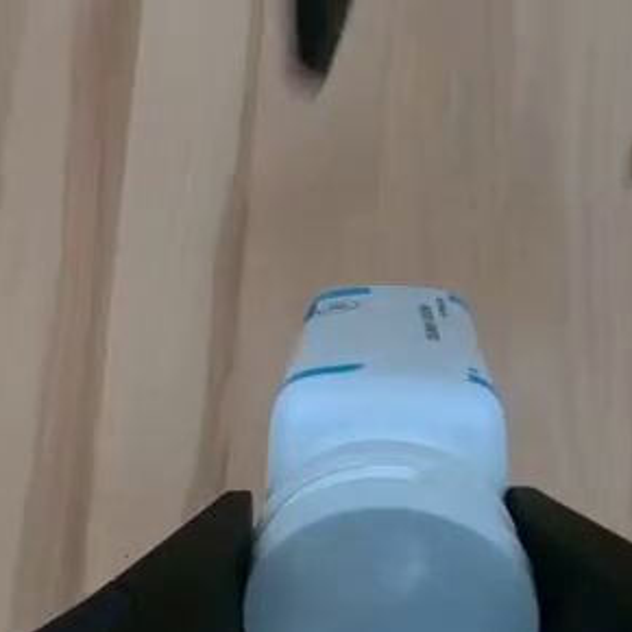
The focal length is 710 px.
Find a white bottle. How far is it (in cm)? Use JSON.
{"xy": [393, 624], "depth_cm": 8.6}
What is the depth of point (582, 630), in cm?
7.9
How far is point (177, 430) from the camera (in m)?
0.251
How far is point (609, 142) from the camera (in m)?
0.256
